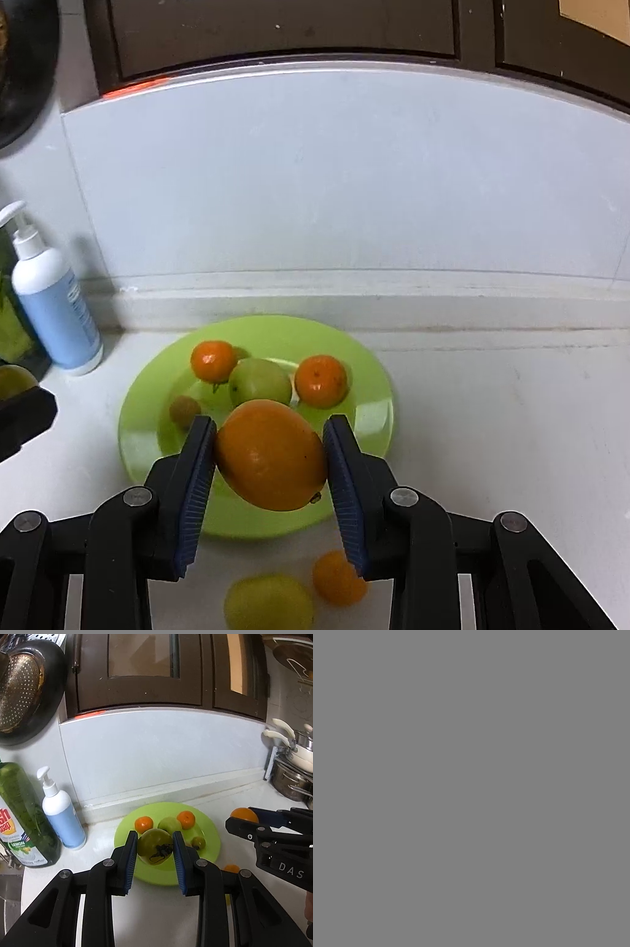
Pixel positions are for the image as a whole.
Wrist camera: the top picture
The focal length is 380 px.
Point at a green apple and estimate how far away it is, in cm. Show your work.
Location: (260, 383)
Endpoints: (229, 382), (290, 381)
Apparent size = √((290 - 229)² + (382 - 381)²) = 61 px
Real size ≈ 4.7 cm
Depth = focal length × real size / apparent size = 380 × 4.7 / 61 = 29.3 cm
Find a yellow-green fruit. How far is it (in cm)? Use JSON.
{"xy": [268, 612], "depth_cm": 15.1}
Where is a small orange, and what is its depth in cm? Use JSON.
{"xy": [339, 575], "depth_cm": 17.8}
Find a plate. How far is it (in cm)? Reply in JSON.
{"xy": [141, 422], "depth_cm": 29.4}
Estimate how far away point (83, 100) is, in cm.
30.3
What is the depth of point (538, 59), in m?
0.24
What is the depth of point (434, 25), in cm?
24.8
